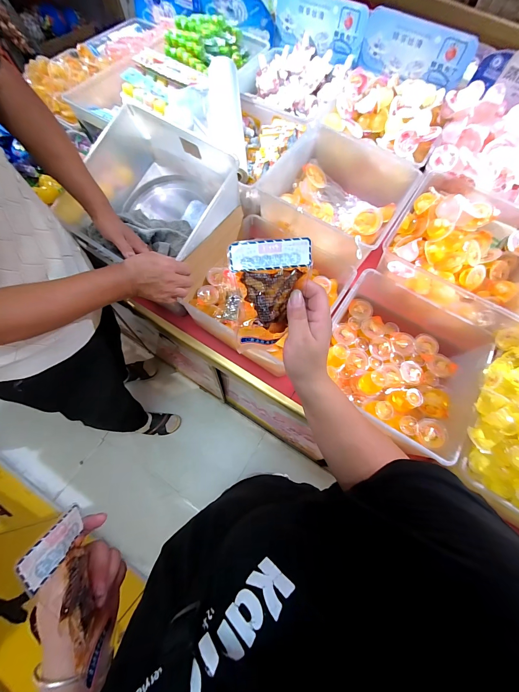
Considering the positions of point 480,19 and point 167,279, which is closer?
point 167,279

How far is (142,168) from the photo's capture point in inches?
27.66

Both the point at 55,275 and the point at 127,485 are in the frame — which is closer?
the point at 55,275

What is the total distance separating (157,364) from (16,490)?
68.2 centimetres

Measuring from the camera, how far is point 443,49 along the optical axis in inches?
27.52

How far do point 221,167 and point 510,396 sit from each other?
716 millimetres

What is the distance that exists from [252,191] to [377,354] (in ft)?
1.518

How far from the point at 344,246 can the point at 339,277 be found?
0.080m

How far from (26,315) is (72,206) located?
348 millimetres

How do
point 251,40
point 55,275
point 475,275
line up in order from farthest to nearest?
point 251,40, point 475,275, point 55,275

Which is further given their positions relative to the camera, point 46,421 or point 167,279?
point 46,421

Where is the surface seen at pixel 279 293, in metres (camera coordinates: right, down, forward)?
(0.020, -0.053, 0.281)

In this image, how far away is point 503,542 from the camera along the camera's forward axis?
174 mm

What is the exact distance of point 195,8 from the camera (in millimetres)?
904

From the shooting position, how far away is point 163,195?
0.719 m

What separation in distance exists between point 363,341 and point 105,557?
1.925ft

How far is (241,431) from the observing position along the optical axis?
4.253ft

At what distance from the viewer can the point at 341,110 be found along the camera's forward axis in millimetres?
753

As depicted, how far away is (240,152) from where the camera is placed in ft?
2.270

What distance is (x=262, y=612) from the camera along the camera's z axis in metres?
0.188

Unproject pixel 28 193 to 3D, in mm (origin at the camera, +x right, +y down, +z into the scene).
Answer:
(-365, -242, 441)

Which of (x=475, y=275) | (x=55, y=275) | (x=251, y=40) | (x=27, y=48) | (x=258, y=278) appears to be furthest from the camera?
(x=27, y=48)

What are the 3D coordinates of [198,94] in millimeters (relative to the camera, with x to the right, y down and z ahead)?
(-160, -658, 729)
